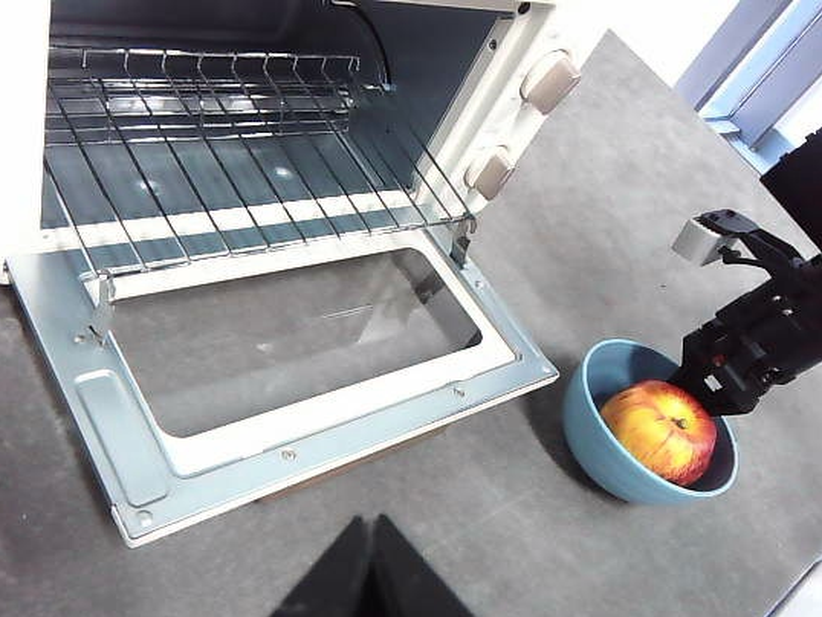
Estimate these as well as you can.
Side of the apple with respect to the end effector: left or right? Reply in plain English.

Easy: right.

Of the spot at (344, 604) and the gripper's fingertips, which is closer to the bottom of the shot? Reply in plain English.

The spot at (344, 604) is nearer the bottom of the shot than the gripper's fingertips.

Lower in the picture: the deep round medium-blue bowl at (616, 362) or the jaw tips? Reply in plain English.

The jaw tips are lower in the picture.

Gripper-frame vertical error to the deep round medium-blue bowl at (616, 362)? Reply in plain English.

Move the gripper 9.7 centimeters down.

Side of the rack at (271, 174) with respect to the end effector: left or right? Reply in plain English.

Easy: left.

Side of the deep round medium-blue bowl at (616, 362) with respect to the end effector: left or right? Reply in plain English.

Easy: right.

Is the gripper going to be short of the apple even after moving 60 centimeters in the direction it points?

no

